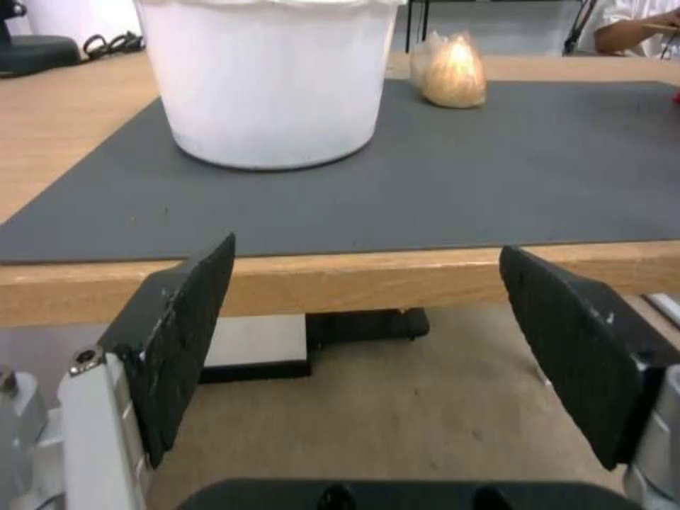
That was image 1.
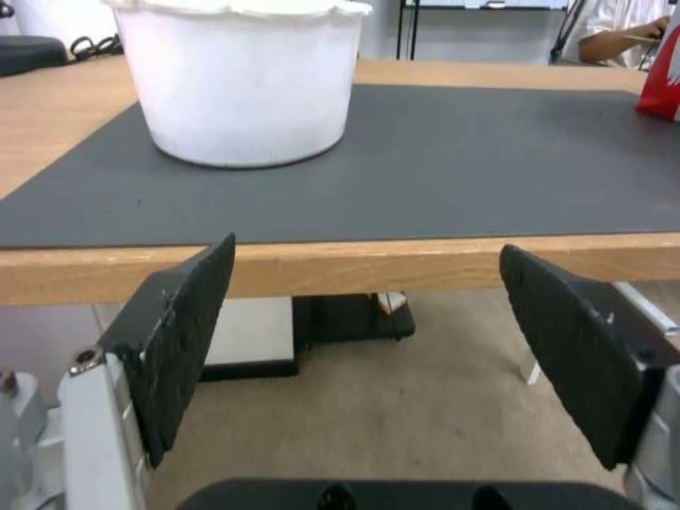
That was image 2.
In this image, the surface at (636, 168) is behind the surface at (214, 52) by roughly 111 millimetres.
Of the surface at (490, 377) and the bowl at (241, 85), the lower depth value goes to the bowl at (241, 85).
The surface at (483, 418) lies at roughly 1073 millimetres from the camera.
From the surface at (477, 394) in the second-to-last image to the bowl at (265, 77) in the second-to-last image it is 1094 millimetres.
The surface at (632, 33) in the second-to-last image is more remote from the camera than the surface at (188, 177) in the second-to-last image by 1355 millimetres.
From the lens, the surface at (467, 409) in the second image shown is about 1094 millimetres away.
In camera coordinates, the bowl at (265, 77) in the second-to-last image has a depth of 235 millimetres.
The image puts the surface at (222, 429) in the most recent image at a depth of 1019 millimetres.
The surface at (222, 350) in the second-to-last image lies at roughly 1118 millimetres from the camera.
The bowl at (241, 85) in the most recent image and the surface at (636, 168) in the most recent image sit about 393 millimetres from each other.
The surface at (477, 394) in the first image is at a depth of 1110 millimetres.
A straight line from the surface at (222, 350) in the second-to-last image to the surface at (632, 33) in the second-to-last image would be 2113 millimetres long.
